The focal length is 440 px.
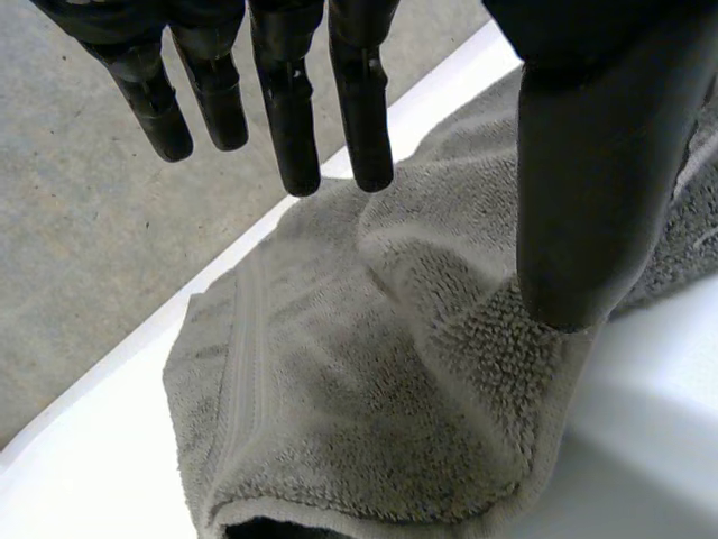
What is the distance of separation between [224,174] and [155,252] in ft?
0.50

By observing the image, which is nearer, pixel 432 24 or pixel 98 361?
pixel 98 361

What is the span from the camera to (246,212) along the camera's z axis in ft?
2.26

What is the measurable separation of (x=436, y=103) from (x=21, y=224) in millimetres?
592

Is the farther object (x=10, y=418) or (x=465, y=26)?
(x=465, y=26)

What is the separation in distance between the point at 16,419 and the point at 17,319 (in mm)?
141

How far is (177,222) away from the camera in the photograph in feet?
2.12

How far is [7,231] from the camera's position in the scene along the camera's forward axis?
56.2 cm

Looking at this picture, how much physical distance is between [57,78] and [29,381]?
40.6 centimetres

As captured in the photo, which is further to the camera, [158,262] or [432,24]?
[432,24]

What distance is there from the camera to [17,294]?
0.58 metres

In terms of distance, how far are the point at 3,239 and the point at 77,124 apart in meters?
0.18

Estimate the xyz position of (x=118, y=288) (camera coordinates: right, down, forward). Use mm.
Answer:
(-347, 21, 628)

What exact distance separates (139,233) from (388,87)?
468 millimetres

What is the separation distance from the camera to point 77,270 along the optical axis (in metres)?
0.60

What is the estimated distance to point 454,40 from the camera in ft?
2.61

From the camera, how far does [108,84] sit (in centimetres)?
58.2

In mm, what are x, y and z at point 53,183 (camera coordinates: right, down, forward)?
(-404, -118, 575)

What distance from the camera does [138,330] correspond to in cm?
62.7

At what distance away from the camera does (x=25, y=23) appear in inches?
21.08

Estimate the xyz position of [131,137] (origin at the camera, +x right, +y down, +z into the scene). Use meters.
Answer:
(-0.315, -0.187, 0.604)
